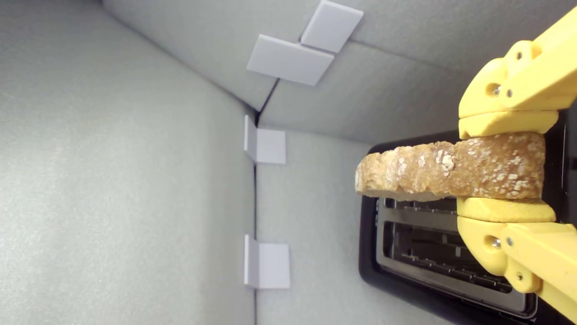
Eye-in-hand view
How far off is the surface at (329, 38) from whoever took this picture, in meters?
Approx. 0.459 m
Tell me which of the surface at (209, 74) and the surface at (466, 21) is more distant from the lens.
The surface at (209, 74)
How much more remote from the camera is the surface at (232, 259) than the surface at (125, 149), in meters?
Approx. 0.099 m
